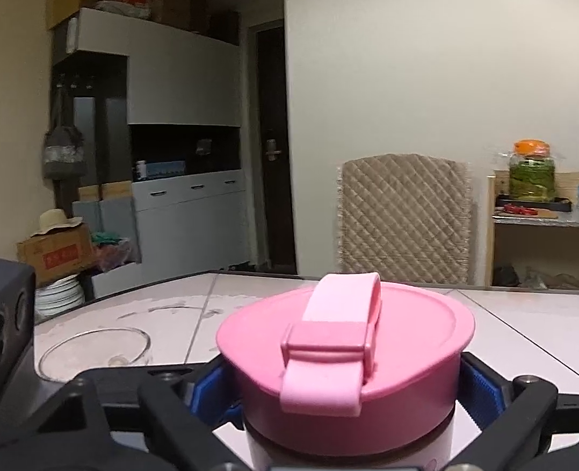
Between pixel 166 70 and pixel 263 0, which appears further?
pixel 263 0

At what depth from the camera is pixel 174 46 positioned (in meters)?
2.390

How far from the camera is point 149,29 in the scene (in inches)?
85.67

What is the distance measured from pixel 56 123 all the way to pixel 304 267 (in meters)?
1.698

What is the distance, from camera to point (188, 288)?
2.152 feet

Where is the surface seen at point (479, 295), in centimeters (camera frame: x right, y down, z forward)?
(26.0, 8.1, 50.4)

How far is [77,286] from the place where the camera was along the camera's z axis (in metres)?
1.895

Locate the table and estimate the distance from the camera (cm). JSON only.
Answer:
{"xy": [559, 342], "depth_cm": 34.0}

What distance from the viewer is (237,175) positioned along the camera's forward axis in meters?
3.079

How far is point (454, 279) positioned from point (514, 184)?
0.332 m

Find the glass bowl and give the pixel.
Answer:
(94, 352)

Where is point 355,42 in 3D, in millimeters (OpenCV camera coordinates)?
(211, -679, 1280)

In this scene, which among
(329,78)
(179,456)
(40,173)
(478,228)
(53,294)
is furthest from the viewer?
(40,173)

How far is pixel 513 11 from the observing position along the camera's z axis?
3.262 ft

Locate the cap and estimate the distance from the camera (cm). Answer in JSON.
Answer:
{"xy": [345, 358], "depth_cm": 9.4}

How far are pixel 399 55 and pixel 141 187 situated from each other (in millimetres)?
1652

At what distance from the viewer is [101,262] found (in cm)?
204.9

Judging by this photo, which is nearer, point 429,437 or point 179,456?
point 179,456

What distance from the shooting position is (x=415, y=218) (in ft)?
3.743

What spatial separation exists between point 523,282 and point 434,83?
688 millimetres
